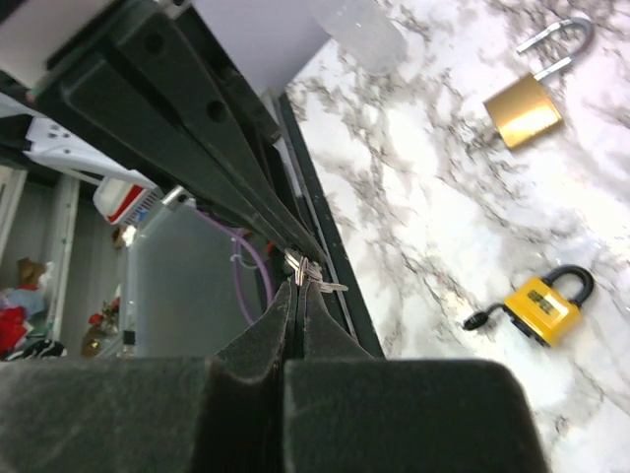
Input: What depth would a depth sensor at the camera report for the steel shackle located at (x=590, y=35)? Round it. Reply in plain English.
Output: Around 36 cm.
Input: distance from the steel shackle located at (x=590, y=35) to pixel (x=241, y=212)? Round it. Reply in plain English.
Output: About 39 cm.
Input: How much more distant from the viewpoint is pixel (x=108, y=250) than pixel (x=188, y=168)? Round it. Reply in plain English.
Output: 254 cm.
Input: Pixel (x=87, y=293) closer than 200 cm to the lens? Yes or no?
Output: No.
Input: For this photo, is pixel (x=583, y=317) or pixel (x=241, y=212) closer to the camera? Reply in plain English.
Output: The closer one is pixel (x=241, y=212).
